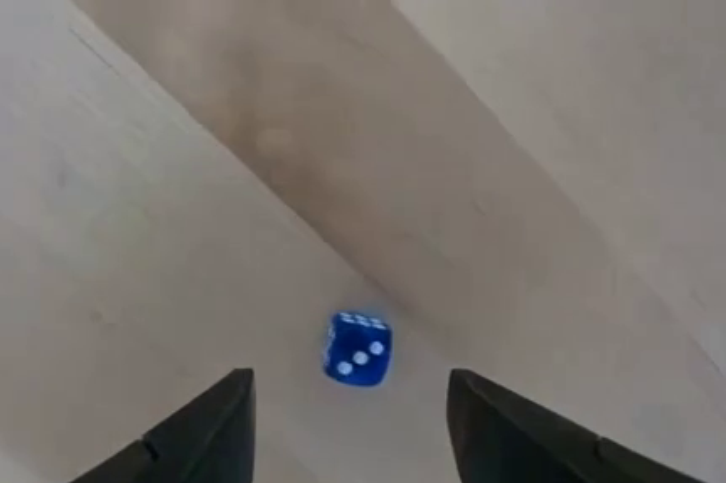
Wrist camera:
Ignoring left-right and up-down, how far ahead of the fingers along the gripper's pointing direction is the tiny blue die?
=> 21 mm
